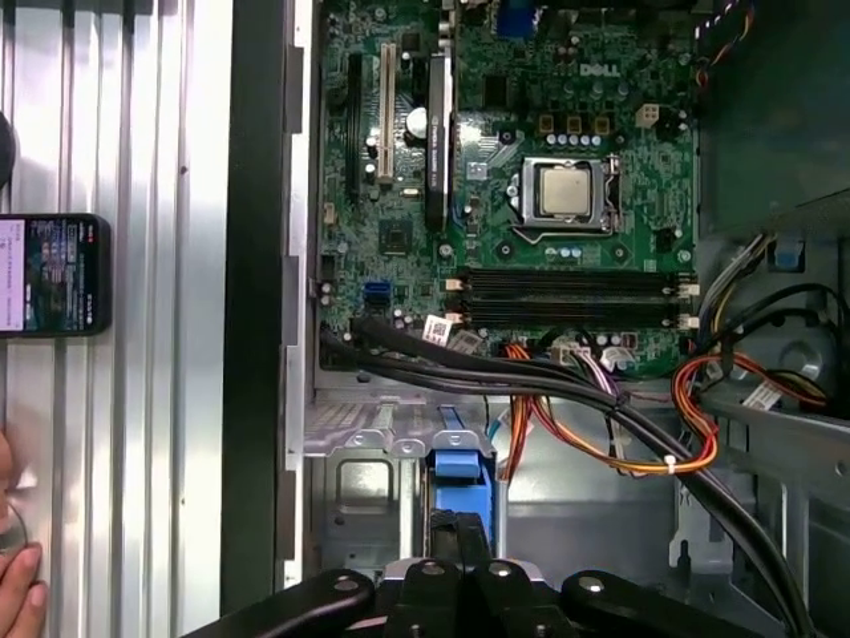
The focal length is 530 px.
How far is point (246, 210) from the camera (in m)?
0.180
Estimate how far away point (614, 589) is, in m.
0.105
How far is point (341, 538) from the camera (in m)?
0.345
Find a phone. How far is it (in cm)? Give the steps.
Location: (55, 255)
Edges: (55, 214), (55, 336)
Size in pixels = 336 - 214 = 122 px
True size ≈ 7.9 cm
Depth = focal length · true size / size in pixels = 530 · 7.9 / 122 = 34.3 cm
